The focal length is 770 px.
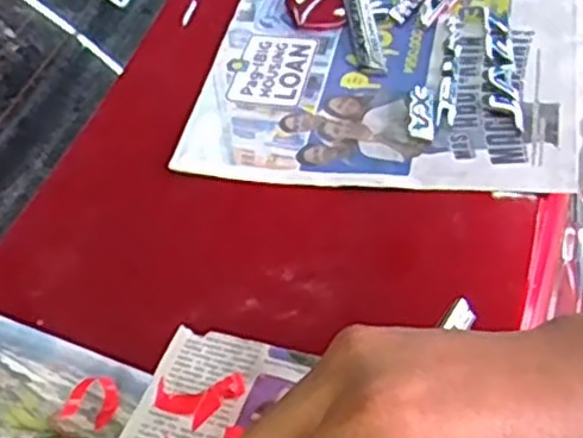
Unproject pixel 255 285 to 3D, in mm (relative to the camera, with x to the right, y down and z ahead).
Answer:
(-21, 41, 482)

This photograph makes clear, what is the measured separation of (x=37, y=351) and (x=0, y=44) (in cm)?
27.5

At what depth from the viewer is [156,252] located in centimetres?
50.6

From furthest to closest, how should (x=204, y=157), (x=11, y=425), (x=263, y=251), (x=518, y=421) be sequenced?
(x=204, y=157) → (x=263, y=251) → (x=11, y=425) → (x=518, y=421)

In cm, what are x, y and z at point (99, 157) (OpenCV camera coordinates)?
(-13.5, -4.3, 57.4)

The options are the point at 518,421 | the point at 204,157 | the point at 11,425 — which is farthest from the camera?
the point at 204,157

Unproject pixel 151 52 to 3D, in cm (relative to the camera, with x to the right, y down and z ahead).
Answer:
(-11.0, -13.3, 64.2)

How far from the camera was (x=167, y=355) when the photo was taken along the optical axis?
456 millimetres

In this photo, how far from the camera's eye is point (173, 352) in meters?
0.46

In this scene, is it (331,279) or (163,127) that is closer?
(331,279)

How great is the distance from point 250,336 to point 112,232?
0.12 meters

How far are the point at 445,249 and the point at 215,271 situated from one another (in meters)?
0.14

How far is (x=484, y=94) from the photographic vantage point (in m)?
0.55

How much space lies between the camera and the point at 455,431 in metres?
0.20

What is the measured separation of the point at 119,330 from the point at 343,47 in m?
0.29

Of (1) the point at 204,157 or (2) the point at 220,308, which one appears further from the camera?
(1) the point at 204,157

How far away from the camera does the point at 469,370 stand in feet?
0.71

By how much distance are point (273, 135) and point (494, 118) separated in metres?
0.16

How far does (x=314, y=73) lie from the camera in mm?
603

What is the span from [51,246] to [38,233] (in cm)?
1.7

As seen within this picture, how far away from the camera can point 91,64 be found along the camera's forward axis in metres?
0.64

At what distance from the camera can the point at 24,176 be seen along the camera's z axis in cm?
57.7
